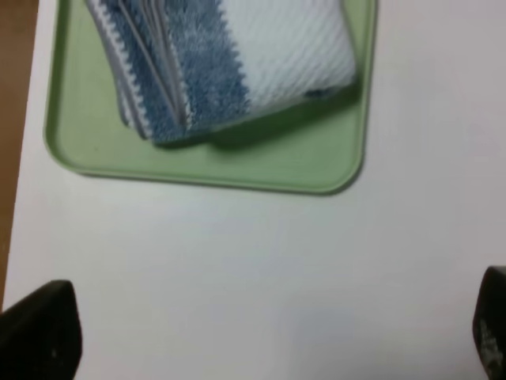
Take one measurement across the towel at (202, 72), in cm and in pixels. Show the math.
Physical size ≈ 18.9 cm
Opposite edges: (112, 72), (355, 72)
Apparent size = 355 - 112 = 243 px
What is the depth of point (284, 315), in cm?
39.8
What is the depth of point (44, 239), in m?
0.411
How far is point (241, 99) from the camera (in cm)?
33.9
